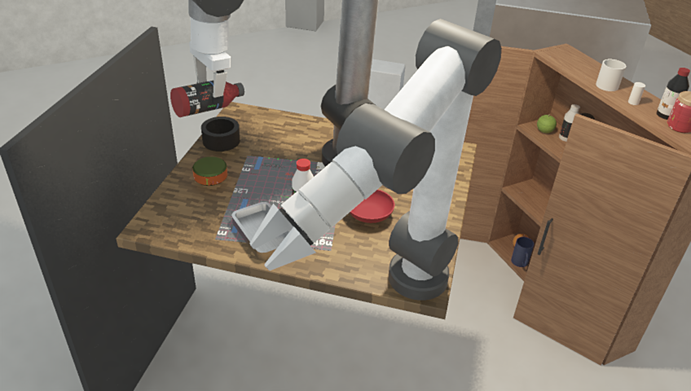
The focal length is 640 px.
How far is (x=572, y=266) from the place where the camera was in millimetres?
2180

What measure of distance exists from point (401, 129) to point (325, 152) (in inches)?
31.89

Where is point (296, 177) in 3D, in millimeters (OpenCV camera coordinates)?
(-110, -41, 1431)

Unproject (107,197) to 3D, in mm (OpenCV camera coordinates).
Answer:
(-655, 6, 1768)

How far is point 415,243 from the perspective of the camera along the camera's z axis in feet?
4.158

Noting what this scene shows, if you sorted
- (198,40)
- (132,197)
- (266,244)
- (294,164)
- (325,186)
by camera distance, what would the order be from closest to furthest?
(325,186) < (198,40) < (266,244) < (294,164) < (132,197)

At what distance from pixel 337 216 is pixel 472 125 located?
5.511 feet

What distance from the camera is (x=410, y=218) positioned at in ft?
4.149

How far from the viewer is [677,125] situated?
184.4cm

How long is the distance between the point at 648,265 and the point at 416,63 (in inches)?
52.25

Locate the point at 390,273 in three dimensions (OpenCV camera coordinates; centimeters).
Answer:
(9.5, 16.3, 134.4)

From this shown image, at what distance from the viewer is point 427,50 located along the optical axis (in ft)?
3.442

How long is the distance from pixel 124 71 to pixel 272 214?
100.5 cm

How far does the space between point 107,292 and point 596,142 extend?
1505mm

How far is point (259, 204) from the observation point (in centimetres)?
151.7

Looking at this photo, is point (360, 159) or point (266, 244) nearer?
point (360, 159)

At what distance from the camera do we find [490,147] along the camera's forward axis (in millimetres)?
2509

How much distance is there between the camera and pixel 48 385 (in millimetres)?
2155

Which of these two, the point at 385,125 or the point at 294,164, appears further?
the point at 294,164

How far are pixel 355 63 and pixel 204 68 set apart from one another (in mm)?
350

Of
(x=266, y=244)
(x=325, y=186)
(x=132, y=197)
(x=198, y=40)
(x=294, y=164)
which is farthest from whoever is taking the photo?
(x=132, y=197)

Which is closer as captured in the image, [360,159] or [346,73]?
[360,159]

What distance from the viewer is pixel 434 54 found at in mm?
1025
